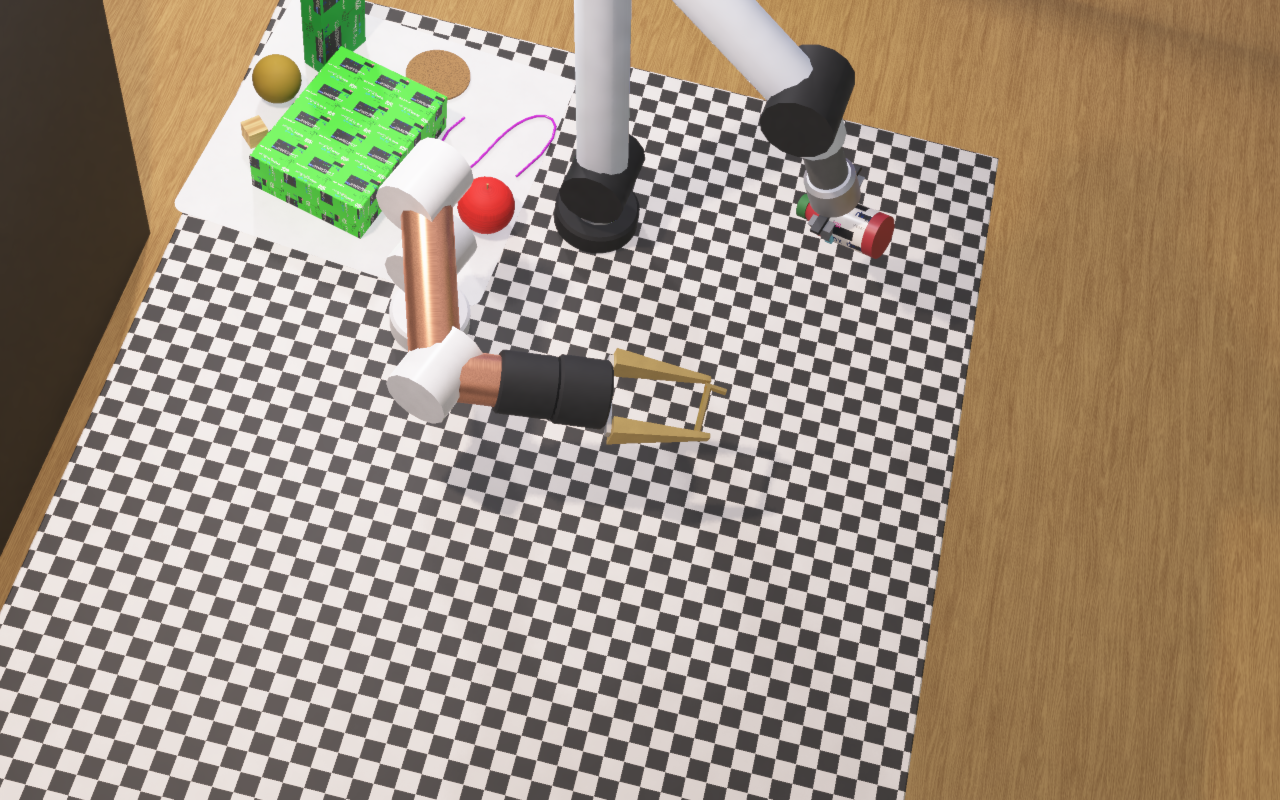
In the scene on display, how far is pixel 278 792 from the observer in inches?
76.83

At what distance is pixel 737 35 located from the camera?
1948 mm

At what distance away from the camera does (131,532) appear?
2089 mm

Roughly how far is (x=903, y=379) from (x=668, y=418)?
1.053 ft

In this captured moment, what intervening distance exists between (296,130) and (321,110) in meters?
0.047

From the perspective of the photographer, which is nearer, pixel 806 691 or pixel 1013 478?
pixel 806 691

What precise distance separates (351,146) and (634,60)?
1317 mm

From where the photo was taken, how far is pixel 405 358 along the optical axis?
1.998 meters

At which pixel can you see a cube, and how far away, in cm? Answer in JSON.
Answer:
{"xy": [253, 131], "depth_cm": 237.6}

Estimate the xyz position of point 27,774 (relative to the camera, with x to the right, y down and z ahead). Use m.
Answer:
(-0.666, 0.407, 1.930)

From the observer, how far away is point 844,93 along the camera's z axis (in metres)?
1.997

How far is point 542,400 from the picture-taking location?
201.0 centimetres

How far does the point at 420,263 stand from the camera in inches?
79.00

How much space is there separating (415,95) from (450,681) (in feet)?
2.683

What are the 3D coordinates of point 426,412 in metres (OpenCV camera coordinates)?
(-0.241, 0.014, 2.007)

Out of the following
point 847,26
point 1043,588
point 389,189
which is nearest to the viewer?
point 389,189

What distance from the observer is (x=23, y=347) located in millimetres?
2730
